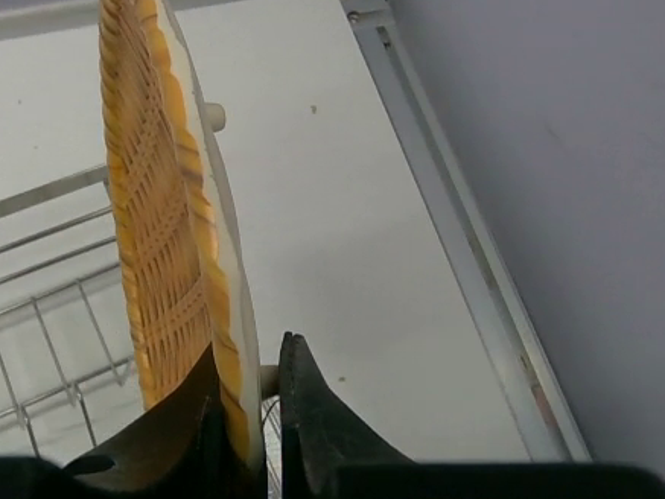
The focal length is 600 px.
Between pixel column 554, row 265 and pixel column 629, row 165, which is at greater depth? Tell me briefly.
Farther: pixel column 554, row 265
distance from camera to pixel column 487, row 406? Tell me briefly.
It's 41.3 centimetres away.
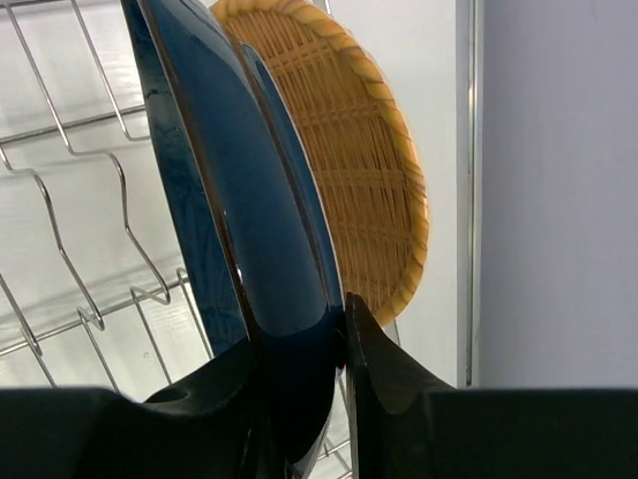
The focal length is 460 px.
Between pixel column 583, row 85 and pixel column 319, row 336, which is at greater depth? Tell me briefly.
Farther: pixel column 583, row 85
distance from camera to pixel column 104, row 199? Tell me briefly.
It's 29.2 centimetres away.
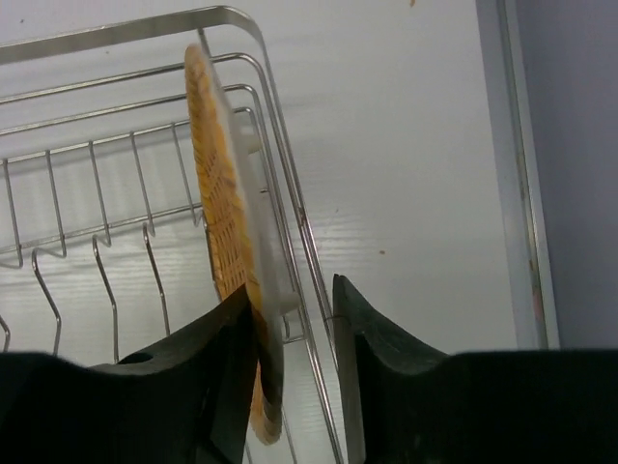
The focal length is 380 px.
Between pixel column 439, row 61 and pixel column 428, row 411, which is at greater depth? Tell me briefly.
Farther: pixel column 439, row 61
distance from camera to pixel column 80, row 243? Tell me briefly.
It's 28.4 centimetres away.
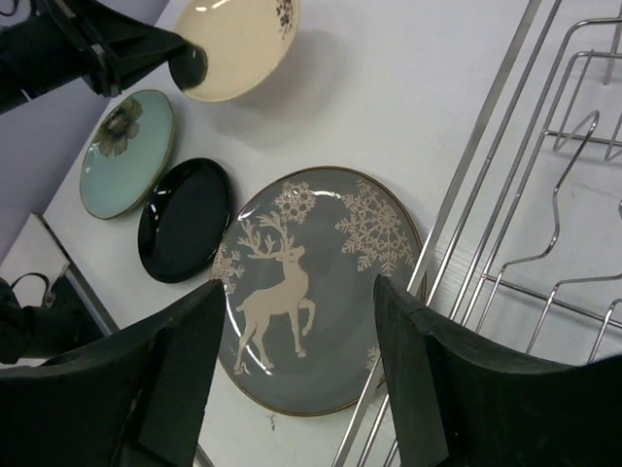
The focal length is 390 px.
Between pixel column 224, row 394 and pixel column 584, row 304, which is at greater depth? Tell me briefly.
Farther: pixel column 224, row 394
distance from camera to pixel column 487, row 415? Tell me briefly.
It's 5.5 centimetres away.
